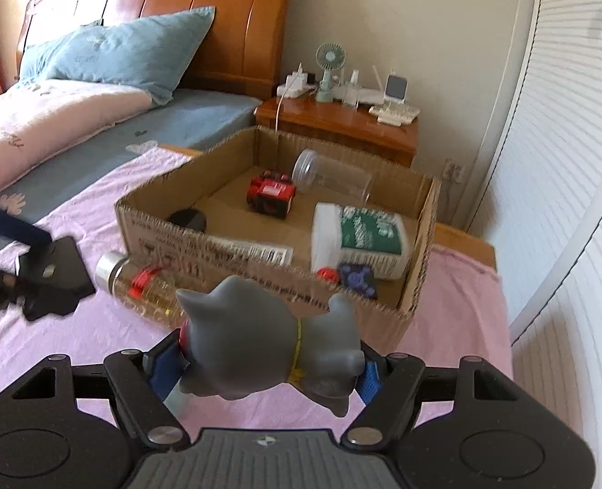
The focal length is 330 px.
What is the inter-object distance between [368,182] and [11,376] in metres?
0.411

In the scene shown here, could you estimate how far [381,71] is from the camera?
1.101m

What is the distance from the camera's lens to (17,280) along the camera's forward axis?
0.121 metres

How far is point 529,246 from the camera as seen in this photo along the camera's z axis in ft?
2.249

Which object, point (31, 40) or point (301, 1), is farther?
point (31, 40)

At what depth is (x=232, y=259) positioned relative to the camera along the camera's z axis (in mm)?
230

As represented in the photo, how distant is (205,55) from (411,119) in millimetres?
753

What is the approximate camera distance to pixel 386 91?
37.51 inches

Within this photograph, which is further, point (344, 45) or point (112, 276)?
point (344, 45)

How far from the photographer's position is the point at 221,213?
1.193 ft

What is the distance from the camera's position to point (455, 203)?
4.257 feet

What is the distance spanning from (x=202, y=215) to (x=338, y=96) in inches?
35.76

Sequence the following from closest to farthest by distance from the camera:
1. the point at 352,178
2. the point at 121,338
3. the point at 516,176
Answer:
the point at 121,338 → the point at 352,178 → the point at 516,176

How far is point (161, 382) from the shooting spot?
0.296 ft

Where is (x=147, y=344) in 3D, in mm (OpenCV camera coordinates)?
(-122, 80, 244)

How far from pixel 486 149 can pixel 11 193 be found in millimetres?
1464

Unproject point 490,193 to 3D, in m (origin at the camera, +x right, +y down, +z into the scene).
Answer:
(0.694, -0.188, 1.085)

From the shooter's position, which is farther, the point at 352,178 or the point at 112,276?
the point at 352,178

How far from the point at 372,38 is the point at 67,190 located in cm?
108.0

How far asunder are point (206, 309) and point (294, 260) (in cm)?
21.8

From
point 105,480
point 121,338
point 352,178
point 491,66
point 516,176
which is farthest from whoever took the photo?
point 491,66

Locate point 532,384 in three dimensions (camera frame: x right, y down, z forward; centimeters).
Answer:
(40.2, 22.8, 43.8)

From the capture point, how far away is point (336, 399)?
0.110m
